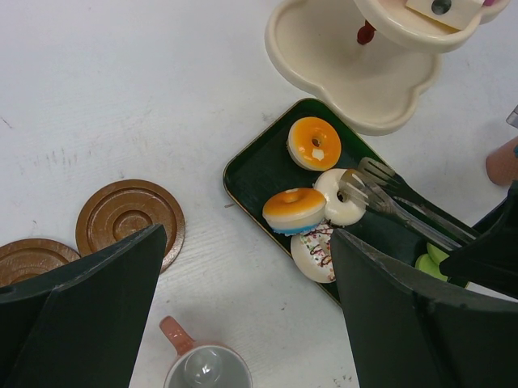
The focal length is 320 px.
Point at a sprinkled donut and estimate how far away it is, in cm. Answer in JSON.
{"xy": [310, 246], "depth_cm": 32.9}
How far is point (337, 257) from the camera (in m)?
0.138
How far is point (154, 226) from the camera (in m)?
0.143
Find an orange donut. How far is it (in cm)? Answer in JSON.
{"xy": [313, 141], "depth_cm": 38.7}
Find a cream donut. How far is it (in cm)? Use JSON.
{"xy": [344, 213], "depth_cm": 36.5}
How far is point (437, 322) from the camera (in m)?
0.061
